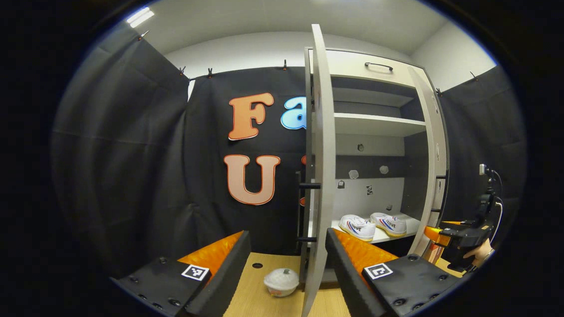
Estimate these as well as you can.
**Question:** Ranking the tall grey shoe cabinet at (x=367, y=68) and the surface at (x=262, y=134) by distance from the camera, which comes out farther?
**Answer:** surface at (x=262, y=134)

**Question:** From where this photo was taken, how far away is the surface at (x=181, y=95), in inches? Digits only.
**Answer:** 32.5

**Question:** Could you estimate how far the surface at (x=414, y=174) is from the camera, in inches? Digits only.
**Answer:** 21.6

**Question:** I want the one farther from the camera, the surface at (x=244, y=228) or the surface at (x=218, y=260).
**Answer:** surface at (x=244, y=228)

**Question:** How far is it from the surface at (x=218, y=260) over to the tall grey shoe cabinet at (x=367, y=68), in inches? Digits only.
**Answer:** 26.2

**Question:** Depth to the surface at (x=190, y=164), please. [inches] Digits only.
**Answer:** 32.4

